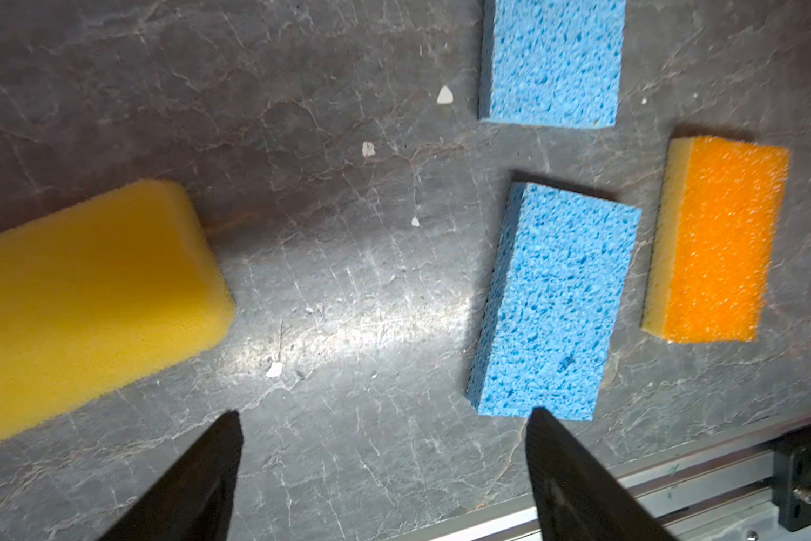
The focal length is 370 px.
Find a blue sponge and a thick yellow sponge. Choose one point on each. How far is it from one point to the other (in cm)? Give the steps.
Blue sponge: at (569, 234), depth ≈ 19.8 cm
Thick yellow sponge: at (18, 325), depth ≈ 13.7 cm
Offset across the image ≈ 24.0 cm
Depth offset = 19.8 − 13.7 = 6.1 cm
Distance = √(offset across the image² + depth offset²) = √(24.0² + 6.1²) = 24.8 cm
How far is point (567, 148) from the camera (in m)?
0.210
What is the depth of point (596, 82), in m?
0.192
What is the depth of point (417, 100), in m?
0.187
